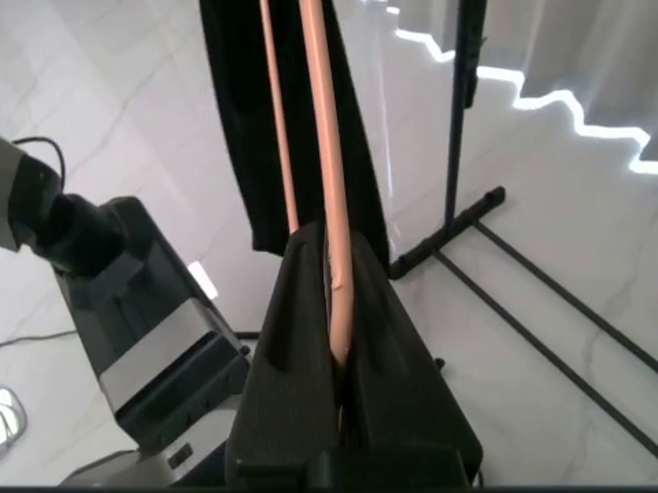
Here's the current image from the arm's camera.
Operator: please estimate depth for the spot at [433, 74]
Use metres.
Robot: The camera is 1.60 meters from the spot at [433, 74].
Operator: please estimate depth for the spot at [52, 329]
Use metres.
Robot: The camera is 1.26 meters from the spot at [52, 329].
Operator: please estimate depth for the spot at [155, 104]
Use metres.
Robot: The camera is 1.79 meters from the spot at [155, 104].
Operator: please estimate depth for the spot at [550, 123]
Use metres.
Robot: The camera is 1.40 meters from the spot at [550, 123].
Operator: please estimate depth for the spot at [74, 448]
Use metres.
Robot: The camera is 1.07 meters from the spot at [74, 448].
